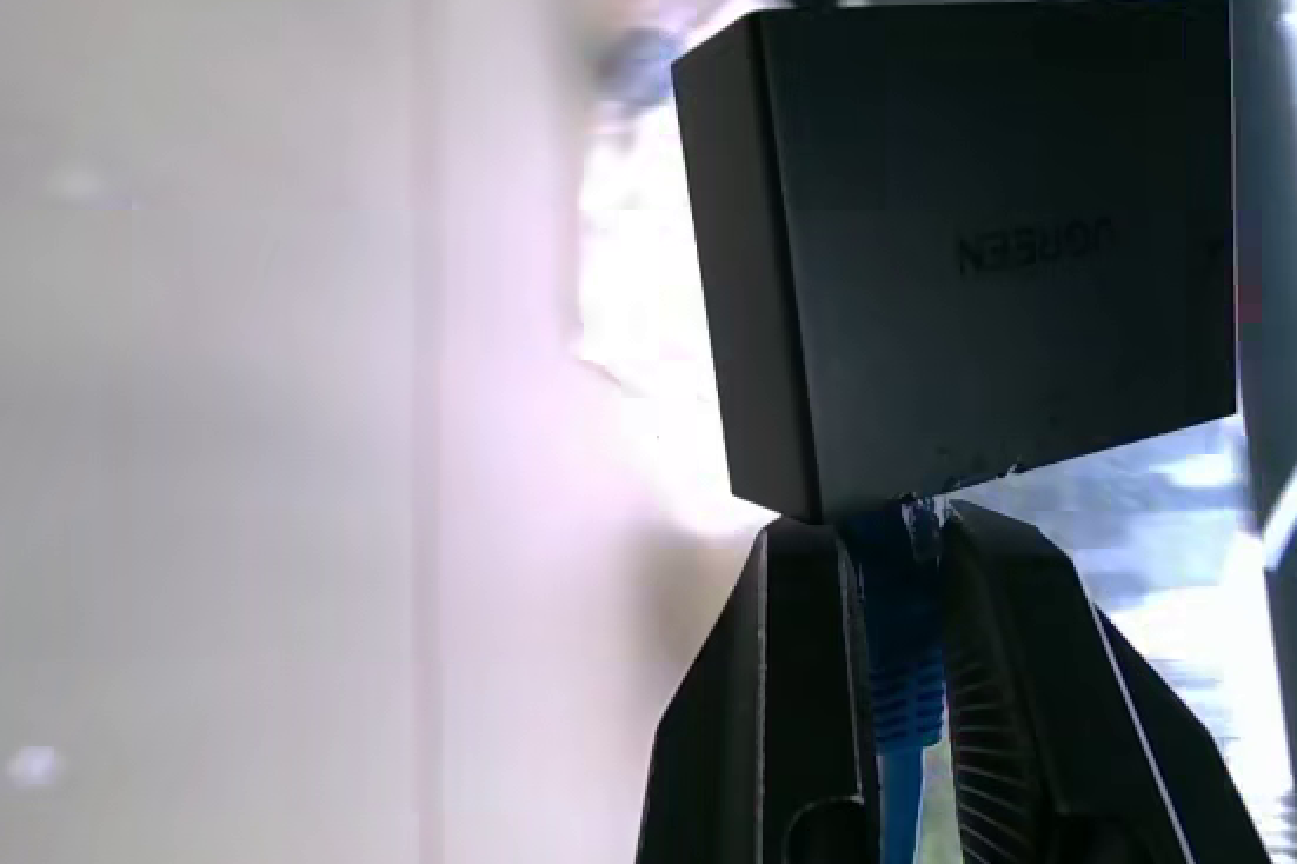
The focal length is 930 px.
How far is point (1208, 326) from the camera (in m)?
0.104
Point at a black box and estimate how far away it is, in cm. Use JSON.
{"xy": [961, 208], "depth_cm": 9.1}
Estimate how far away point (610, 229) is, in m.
0.400
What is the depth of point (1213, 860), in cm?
5.8
